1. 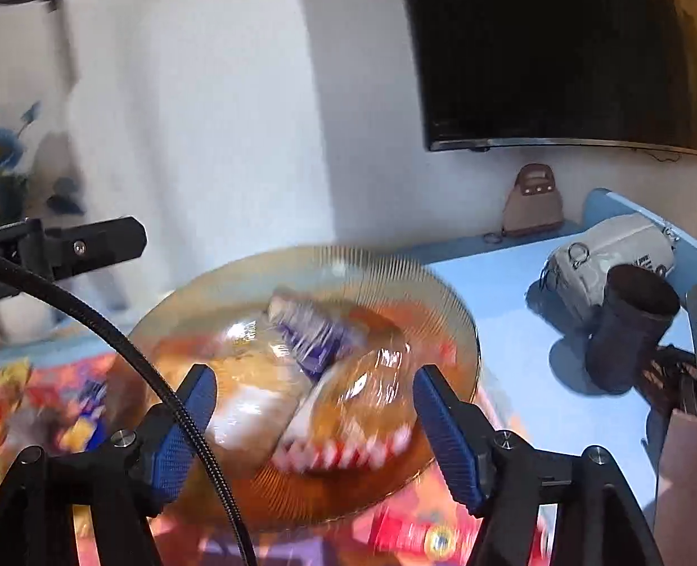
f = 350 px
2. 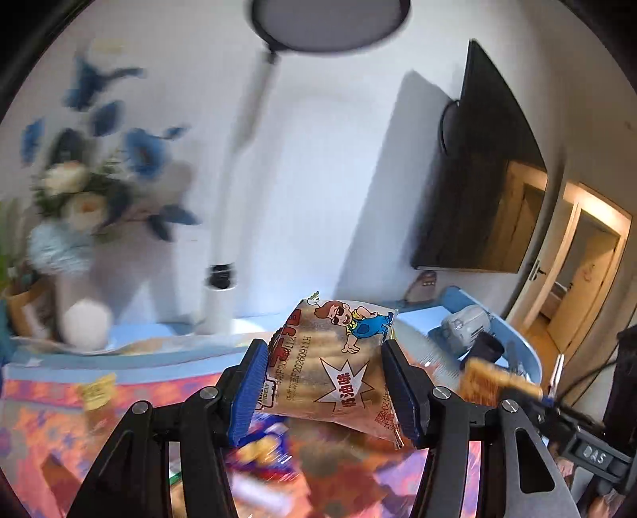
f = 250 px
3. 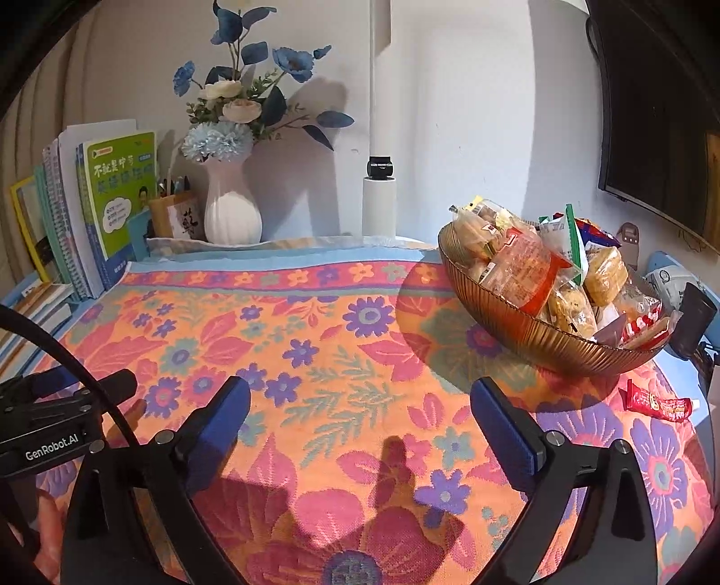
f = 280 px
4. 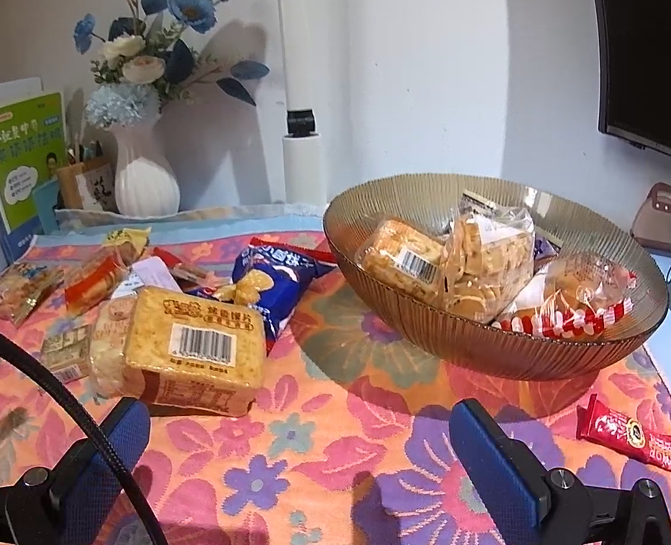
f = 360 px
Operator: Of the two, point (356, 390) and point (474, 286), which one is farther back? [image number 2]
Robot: That's point (474, 286).
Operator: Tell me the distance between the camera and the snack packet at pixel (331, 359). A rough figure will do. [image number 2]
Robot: Roughly 11 centimetres from the viewpoint.
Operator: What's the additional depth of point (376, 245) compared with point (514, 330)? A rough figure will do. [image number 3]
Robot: Something like 21 centimetres.
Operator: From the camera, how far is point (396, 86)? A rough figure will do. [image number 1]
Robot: Roughly 37 centimetres from the viewpoint.
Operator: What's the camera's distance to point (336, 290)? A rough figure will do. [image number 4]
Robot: It's 31 centimetres away.
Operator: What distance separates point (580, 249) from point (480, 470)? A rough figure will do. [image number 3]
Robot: Close to 18 centimetres.
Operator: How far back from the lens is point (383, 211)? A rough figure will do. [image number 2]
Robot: It's 49 centimetres away.
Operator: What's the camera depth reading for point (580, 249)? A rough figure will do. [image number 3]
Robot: About 17 centimetres.
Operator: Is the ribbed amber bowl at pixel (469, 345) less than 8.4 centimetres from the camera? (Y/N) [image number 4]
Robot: N
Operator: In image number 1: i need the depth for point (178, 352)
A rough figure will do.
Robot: I'd estimate 25 centimetres.
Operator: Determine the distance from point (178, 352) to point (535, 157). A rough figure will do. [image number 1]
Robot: It's about 52 centimetres.
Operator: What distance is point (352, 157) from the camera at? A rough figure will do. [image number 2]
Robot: Close to 39 centimetres.
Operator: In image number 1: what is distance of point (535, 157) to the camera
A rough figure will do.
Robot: Estimated at 44 centimetres.
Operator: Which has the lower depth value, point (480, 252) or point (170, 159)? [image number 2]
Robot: Pretty sure it's point (170, 159).
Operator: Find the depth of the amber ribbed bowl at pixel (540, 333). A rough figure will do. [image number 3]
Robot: I'd estimate 14 centimetres.
